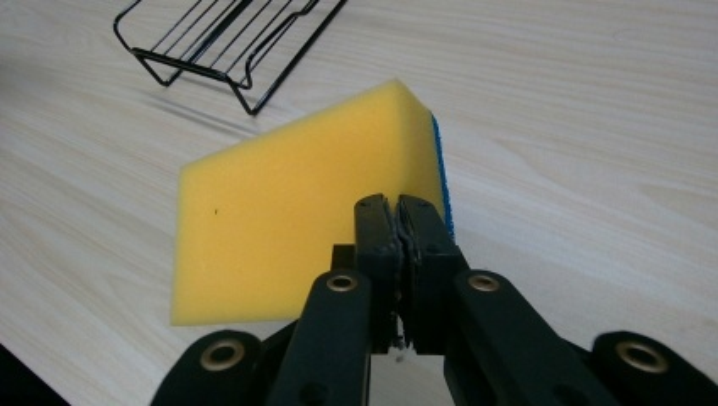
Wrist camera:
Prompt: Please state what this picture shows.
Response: The picture shows a black gripper in front of a yellow sponge with a blue side, with a black wire rack behind it on a light wood-grain surface.

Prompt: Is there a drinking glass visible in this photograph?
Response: No, there is not.

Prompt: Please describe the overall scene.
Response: A yellow sponge with a blue layer on one side rests on a pale surface with a wood-grain pattern. A black wire rack stands near the top of the view. The dark jaws of a gripper extend into the view from the bottom, in front of the sponge.

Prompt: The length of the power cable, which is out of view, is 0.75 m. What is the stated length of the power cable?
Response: 0.75 m.

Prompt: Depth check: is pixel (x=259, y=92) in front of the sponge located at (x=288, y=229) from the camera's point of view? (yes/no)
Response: No.

